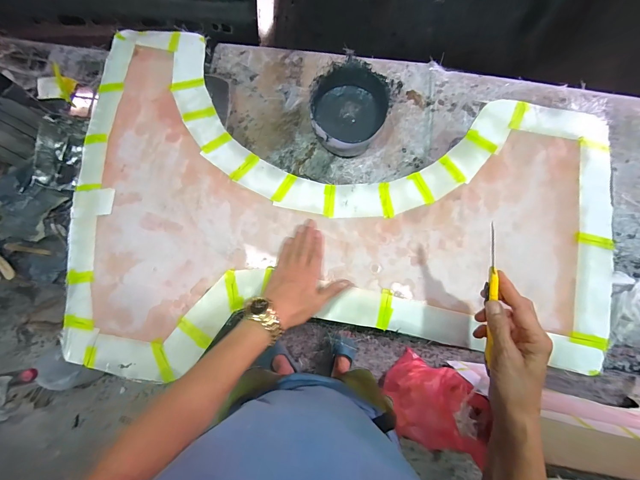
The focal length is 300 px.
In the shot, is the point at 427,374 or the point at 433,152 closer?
the point at 433,152

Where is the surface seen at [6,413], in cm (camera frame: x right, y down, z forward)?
(-112.8, 62.6, 109.0)

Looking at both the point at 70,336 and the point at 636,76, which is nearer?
the point at 70,336

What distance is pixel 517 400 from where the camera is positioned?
0.314m

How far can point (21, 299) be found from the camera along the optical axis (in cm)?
134.3

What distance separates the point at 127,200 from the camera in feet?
1.731

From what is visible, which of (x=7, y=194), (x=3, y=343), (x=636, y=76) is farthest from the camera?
(x=3, y=343)

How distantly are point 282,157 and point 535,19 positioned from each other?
1.121 m

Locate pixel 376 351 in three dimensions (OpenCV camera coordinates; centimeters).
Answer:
(24.4, 48.4, 131.4)

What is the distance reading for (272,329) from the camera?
0.394 m

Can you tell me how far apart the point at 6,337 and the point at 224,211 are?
1.523 meters

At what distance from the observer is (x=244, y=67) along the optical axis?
0.771m

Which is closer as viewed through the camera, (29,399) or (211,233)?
(211,233)

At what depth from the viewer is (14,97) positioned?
2.109 ft

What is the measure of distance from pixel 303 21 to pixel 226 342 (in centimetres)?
129.6

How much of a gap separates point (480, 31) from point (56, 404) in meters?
2.291

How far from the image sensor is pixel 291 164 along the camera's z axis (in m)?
0.732

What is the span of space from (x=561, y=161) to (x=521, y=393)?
16.07 inches

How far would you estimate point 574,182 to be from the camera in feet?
1.643

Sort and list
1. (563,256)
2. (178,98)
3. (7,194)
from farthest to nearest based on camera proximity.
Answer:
(7,194)
(178,98)
(563,256)

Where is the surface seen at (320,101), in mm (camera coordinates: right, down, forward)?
(1, -325, 709)

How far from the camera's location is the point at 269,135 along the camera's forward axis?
74.7cm

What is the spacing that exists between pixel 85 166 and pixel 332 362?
1.091m
